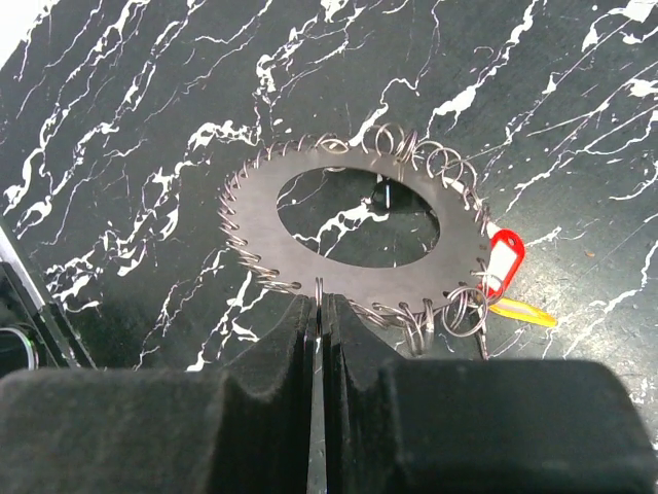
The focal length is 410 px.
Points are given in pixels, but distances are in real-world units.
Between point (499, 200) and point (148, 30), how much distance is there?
1.067ft

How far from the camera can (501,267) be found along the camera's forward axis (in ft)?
0.789

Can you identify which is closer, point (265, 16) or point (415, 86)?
point (415, 86)

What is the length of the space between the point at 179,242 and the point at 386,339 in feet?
0.586

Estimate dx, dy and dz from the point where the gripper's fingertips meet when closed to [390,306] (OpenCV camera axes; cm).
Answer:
(3.2, 0.5, 1.3)

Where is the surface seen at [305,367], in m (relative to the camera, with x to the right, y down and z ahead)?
(-0.006, 0.028, 0.097)

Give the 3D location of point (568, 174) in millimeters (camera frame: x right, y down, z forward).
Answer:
(139, -45, 234)

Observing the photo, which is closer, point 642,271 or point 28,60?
point 642,271

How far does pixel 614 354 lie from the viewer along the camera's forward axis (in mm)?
220

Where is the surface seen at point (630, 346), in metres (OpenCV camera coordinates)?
(0.164, 0.052, 0.217)

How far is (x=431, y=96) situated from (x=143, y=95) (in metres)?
0.244

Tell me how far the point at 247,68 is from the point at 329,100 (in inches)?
3.02

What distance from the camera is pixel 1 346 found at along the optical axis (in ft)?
1.074

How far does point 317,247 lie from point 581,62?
197 mm

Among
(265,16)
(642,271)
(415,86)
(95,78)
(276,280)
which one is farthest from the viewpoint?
(95,78)

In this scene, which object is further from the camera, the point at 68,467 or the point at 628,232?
the point at 628,232

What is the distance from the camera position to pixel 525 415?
3.2 centimetres

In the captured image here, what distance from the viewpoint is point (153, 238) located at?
0.330 metres

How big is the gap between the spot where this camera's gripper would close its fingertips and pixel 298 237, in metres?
0.141

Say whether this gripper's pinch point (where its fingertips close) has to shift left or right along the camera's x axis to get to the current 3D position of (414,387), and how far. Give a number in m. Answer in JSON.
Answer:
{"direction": "right", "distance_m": 0.017}

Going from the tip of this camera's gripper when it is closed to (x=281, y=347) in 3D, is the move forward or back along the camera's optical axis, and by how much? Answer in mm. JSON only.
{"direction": "back", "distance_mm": 57}

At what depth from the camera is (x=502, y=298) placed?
24.0 centimetres

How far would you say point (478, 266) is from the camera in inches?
7.61

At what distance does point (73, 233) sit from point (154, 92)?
146mm

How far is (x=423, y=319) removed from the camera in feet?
0.537

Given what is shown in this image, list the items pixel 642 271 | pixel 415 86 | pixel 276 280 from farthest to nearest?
pixel 415 86, pixel 642 271, pixel 276 280

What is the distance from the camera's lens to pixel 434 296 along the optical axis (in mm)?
171
